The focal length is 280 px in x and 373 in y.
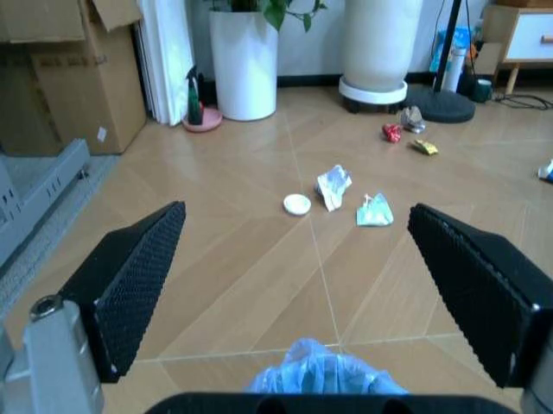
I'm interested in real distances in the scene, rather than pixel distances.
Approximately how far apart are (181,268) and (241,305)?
0.668 ft

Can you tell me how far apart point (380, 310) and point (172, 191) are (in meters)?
0.783

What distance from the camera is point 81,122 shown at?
3.872ft

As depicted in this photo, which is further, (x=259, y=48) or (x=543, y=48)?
(x=543, y=48)

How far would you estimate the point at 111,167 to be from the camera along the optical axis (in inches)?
46.47

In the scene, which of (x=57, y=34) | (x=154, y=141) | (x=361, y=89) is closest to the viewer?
(x=57, y=34)

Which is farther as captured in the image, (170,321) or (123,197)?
(123,197)

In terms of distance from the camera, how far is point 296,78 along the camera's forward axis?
2001 millimetres

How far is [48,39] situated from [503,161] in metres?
1.863

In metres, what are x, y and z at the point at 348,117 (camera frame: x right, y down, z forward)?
(0.423, -0.386, 1.578)

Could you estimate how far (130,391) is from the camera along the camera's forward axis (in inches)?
21.83

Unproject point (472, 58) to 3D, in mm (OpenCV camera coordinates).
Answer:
(1265, -719, 1762)

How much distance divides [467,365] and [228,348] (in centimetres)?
51.0

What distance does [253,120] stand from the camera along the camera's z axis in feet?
5.083

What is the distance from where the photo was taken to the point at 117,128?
123.3 centimetres

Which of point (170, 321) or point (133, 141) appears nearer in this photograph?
point (170, 321)

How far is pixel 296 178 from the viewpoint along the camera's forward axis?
1115mm

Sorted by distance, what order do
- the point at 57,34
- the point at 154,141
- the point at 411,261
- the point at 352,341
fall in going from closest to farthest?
1. the point at 352,341
2. the point at 411,261
3. the point at 57,34
4. the point at 154,141

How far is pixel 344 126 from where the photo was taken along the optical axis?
1.484 meters

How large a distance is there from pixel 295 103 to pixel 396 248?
3.677 ft

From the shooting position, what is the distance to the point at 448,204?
3.232 ft

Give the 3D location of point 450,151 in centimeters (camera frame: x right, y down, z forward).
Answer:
(81.6, -19.8, 127.9)

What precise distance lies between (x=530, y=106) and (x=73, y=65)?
2393mm
